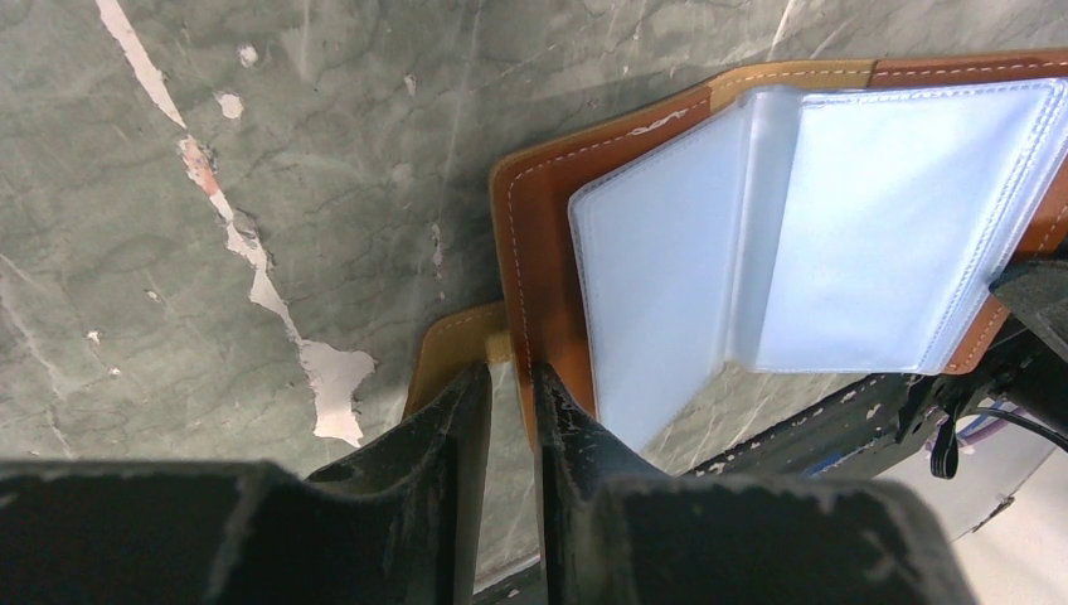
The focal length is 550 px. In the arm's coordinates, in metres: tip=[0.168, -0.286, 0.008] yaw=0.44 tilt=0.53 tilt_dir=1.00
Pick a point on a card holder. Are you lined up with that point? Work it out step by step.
Card holder: pixel (795, 245)
Going straight down, the gripper lands at: (508, 367)
Error right in the picture: about 0.079 m
Error up in the picture: about 0.028 m
Picture right, in the arm's axes = (cos(yaw), sin(yaw)) = (cos(0.44), sin(0.44)) = (0.905, 0.426)
Picture up, in the arm's axes = (-sin(yaw), cos(yaw)) = (-0.426, 0.905)
Move = error right * picture right + error up * picture up = 0.079 * (0.905, 0.426) + 0.028 * (-0.426, 0.905) = (0.060, 0.059) m
Goal = tip + move = (0.168, -0.286) + (0.060, 0.059) = (0.228, -0.227) m
Distance to move = sqrt(0.060^2 + 0.059^2) = 0.084 m
Lined up (within 0.02 m)? 0.084 >= 0.02, so no
